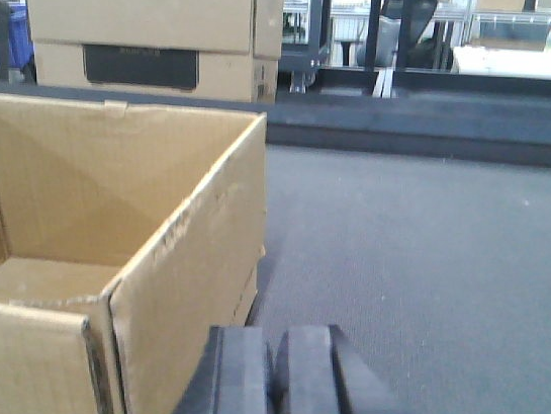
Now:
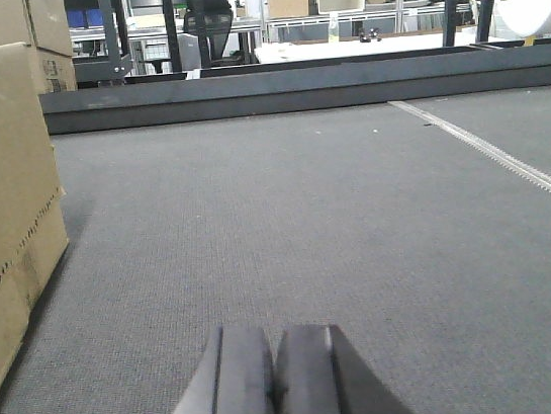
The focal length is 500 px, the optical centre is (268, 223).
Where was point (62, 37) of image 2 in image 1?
[275, 41]
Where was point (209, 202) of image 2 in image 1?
[396, 280]
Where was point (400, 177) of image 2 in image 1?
out of view
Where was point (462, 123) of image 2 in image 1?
out of view
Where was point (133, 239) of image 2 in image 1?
[316, 310]
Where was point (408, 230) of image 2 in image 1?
out of view
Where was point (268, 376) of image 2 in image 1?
on the gripper
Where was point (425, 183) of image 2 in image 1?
out of view
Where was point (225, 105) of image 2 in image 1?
[423, 143]
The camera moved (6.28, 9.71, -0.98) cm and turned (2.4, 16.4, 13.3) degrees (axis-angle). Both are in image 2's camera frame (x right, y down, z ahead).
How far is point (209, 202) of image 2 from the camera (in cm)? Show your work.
Same point in image 1: (396, 280)
Lens distortion: small
With the camera's turn undone = (396, 280) rotated by (-2.4, -16.4, -13.3) degrees = (263, 285)
Disparity in y = 285 - 202 = 83 px
Pixels from centre = 285 - 223 = 62 px
Depth = (focal length * move down - pixels from centre * move ahead) / disparity = (500 * 9.71 - 62 * (-0.98)) / 83 = (4855 - (-60.76)) / 83 = 4915.76 / 83 = 59.2 cm
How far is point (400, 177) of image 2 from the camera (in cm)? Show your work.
Same point in image 1: out of view, so can't triangulate
Depth ~ 62.6 cm
